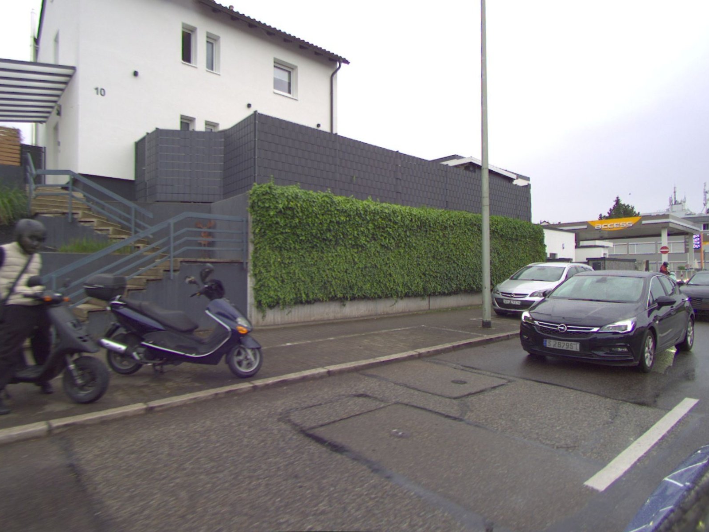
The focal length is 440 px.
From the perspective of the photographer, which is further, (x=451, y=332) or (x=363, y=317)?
(x=363, y=317)

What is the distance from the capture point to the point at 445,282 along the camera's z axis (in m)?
13.8

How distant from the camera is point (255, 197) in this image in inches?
368

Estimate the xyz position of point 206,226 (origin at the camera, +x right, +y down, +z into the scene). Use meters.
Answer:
(-3.68, -0.93, 10.71)

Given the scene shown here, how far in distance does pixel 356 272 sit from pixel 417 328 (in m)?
2.26

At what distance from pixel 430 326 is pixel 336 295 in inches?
93.1

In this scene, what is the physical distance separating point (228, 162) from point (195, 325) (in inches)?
264

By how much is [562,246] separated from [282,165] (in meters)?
23.1

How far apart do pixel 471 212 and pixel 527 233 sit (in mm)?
3746

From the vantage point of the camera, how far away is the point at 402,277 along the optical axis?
1242 cm

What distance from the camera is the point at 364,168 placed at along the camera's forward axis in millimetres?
12487

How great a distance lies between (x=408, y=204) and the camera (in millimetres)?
13621

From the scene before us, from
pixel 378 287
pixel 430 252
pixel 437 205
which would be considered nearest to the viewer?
pixel 378 287

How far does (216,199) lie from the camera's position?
1128 cm

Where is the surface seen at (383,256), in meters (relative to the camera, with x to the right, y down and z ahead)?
(0.76, -0.24, 11.84)

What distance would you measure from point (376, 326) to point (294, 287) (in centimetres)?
203

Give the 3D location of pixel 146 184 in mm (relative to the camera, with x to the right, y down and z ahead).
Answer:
(-5587, -2110, 11425)

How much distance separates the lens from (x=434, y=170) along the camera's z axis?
48.0 feet

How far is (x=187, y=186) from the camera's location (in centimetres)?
1108

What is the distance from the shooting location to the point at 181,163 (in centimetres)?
1112

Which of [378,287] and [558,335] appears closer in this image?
[558,335]

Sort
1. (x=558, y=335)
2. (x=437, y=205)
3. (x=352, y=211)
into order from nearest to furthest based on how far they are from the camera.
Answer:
(x=558, y=335)
(x=352, y=211)
(x=437, y=205)

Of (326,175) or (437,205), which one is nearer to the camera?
(326,175)
